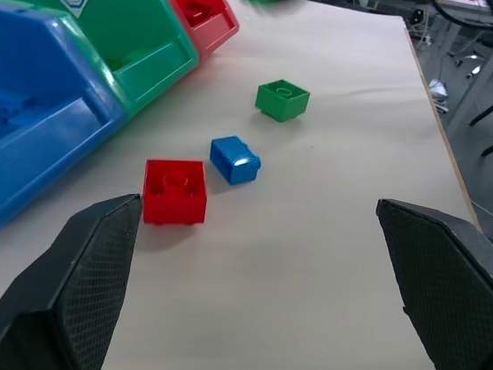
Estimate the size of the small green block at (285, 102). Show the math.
Actual size ≈ 4.3 cm
Edge pixels: (258, 89), (303, 111)
Apparent size = √((303 − 258)² + (111 − 89)²) = 50 px
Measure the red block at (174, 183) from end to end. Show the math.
Actual size ≈ 3.3 cm
Edge pixels: (174, 160), (174, 223)
Apparent size = 223 − 160 = 63 px
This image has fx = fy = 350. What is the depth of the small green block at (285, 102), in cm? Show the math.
Depth = focal length × actual size / apparent size = 350 × 4.3 / 50 = 30.1 cm
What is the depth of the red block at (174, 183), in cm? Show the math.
Depth = focal length × actual size / apparent size = 350 × 3.3 / 63 = 18.3 cm
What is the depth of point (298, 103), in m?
0.288
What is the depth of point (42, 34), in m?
0.185
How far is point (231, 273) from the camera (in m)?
0.167
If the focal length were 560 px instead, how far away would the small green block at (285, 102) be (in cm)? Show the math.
Depth = focal length × actual size / apparent size = 560 × 4.3 / 50 = 48.2 cm
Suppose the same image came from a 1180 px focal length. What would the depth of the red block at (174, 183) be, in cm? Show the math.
Depth = focal length × actual size / apparent size = 1180 × 3.3 / 63 = 61.8 cm
